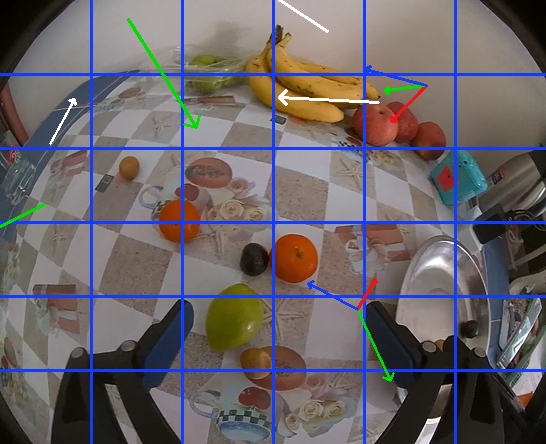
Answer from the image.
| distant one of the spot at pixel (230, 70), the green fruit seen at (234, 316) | spot at pixel (230, 70) |
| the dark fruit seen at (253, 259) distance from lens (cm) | 16 |
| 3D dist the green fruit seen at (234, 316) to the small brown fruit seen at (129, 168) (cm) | 19 |
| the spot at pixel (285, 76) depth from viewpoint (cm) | 23 |
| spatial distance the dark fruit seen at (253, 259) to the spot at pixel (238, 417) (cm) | 14 |
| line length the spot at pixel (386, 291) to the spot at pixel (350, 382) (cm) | 10 |
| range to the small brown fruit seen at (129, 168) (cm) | 17 |
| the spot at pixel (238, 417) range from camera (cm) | 13 |
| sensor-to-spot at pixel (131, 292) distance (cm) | 15 |
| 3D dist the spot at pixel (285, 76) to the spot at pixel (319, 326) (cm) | 31 |
